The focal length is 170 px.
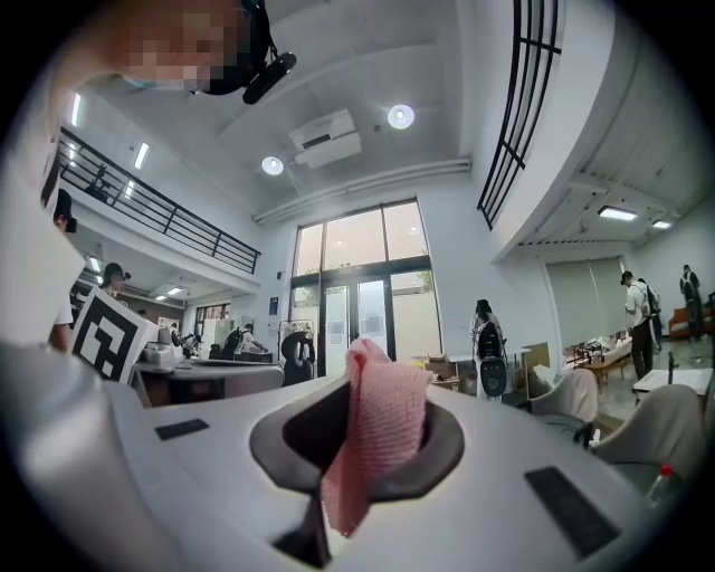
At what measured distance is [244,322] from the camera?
416.0 cm

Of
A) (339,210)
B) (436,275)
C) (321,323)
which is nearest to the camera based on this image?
(436,275)

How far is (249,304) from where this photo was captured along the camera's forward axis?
4.410 metres

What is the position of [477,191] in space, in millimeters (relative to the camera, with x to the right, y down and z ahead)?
(2741, -2344, 3159)

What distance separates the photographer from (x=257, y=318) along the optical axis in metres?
4.169

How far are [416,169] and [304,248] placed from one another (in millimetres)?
3623

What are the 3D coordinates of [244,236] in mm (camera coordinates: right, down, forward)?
(-3410, -1618, 4255)

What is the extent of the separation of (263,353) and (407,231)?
14.998 ft

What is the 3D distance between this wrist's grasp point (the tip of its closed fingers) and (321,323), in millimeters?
3899

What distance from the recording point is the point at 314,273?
4270 millimetres

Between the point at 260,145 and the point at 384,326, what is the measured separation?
18.222 feet

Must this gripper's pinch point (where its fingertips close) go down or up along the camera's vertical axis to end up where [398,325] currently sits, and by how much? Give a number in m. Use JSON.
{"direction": "down", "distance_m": 0.654}

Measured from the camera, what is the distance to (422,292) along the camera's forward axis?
341.9 centimetres

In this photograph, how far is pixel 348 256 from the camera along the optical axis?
4.189 meters

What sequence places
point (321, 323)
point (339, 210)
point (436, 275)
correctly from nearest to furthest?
point (436, 275)
point (321, 323)
point (339, 210)

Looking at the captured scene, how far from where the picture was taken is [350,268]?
13.141 ft

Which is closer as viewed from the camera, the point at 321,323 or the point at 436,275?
the point at 436,275

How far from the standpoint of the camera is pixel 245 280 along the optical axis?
4116 mm

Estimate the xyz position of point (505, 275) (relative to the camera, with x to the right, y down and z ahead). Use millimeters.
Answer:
(2791, -311, 2667)

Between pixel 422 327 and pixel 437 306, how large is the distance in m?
0.513

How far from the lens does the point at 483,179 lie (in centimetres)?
274.8

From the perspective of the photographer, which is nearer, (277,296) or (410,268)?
(410,268)

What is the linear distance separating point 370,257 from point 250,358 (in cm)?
385.8

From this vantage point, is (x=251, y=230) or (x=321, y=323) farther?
(x=251, y=230)

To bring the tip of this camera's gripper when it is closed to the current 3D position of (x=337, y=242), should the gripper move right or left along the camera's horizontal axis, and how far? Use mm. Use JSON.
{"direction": "left", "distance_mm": 599}

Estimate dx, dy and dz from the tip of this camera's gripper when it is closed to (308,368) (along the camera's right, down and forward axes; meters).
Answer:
(-0.196, 0.248, 0.509)

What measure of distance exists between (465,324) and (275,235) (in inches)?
217.51
